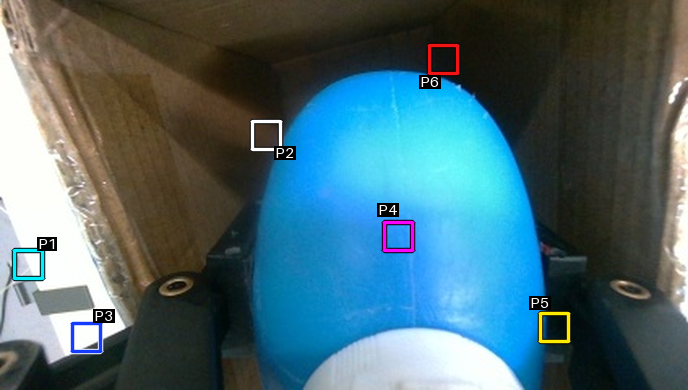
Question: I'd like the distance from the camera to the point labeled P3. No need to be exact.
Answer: About 29cm.

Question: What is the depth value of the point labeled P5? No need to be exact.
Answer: About 8cm.

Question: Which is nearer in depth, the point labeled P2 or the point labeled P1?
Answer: The point labeled P2.

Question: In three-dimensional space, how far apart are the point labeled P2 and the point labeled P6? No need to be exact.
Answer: About 11cm.

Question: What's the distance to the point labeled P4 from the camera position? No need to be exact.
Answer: About 7cm.

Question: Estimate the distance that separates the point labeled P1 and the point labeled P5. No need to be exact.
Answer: About 36cm.

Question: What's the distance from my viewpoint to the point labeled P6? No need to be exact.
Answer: About 20cm.

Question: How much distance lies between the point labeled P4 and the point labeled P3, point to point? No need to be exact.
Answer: About 34cm.

